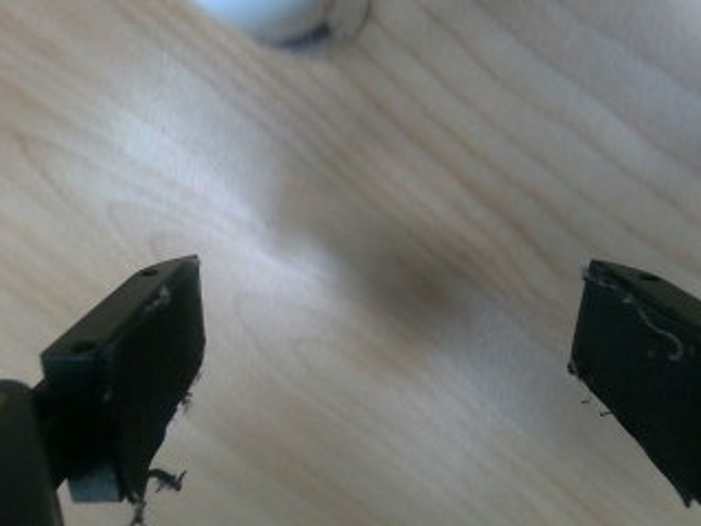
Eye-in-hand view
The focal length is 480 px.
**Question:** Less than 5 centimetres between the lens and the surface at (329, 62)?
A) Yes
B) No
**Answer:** B

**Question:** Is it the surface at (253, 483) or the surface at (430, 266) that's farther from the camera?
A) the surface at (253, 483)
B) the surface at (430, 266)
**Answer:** A

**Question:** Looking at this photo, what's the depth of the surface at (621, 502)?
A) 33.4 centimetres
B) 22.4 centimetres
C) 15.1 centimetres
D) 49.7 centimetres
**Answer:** C

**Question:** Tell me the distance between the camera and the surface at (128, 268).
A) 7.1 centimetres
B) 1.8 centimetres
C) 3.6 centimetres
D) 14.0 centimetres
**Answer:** D

